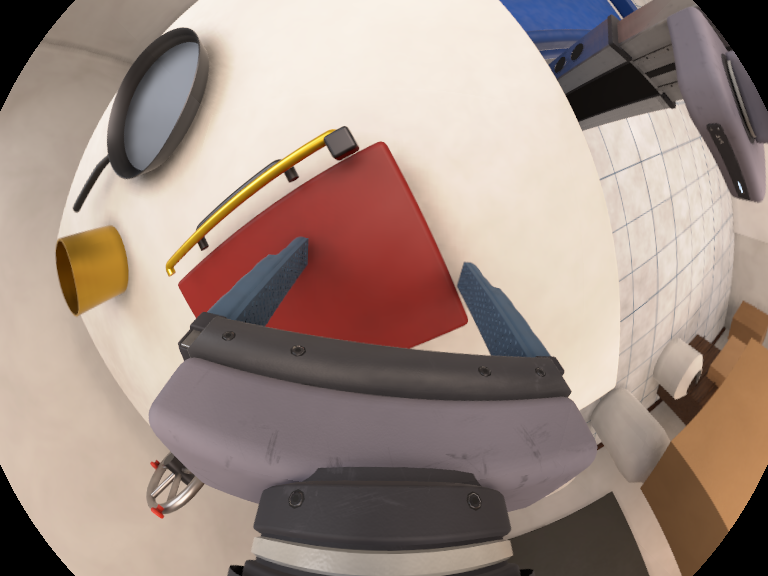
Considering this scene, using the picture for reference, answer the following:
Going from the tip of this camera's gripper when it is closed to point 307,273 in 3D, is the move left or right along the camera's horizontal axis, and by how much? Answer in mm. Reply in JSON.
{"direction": "left", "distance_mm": 69}

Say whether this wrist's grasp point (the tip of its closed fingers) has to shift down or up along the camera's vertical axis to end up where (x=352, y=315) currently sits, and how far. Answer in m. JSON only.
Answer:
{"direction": "down", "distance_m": 0.046}

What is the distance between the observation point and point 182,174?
0.856ft

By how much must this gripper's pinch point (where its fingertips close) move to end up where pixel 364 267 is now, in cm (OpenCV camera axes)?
(-1.8, 0.4, 0.6)

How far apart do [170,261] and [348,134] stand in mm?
215

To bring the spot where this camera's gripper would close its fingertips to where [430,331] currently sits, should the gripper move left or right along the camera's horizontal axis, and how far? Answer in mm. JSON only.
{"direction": "right", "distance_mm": 41}

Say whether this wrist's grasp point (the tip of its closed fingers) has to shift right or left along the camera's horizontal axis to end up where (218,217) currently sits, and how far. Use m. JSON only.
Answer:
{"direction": "left", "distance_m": 0.143}

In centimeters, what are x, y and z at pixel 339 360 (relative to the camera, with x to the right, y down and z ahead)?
(-1.3, 2.1, 7.1)

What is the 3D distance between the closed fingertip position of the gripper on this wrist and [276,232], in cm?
10.0

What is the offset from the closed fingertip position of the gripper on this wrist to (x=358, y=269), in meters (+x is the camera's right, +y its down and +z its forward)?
(-0.023, 0.006, 0.007)

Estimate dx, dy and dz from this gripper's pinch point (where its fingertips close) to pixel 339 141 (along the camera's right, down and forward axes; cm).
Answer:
(-3.2, -8.1, -5.2)

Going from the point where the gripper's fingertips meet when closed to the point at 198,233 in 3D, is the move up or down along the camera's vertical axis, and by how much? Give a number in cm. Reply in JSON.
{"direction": "up", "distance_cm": 2.9}

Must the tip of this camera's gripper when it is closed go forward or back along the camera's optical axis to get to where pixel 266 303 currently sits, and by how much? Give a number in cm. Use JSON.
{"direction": "back", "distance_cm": 8.0}

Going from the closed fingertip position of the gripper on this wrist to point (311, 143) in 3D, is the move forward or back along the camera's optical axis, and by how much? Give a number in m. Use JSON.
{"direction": "back", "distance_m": 0.048}

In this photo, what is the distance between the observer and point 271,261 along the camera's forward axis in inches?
5.74

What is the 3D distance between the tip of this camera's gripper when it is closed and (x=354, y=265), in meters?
0.03

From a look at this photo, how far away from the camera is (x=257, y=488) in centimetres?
4.4

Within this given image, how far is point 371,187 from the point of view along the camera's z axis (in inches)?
7.53
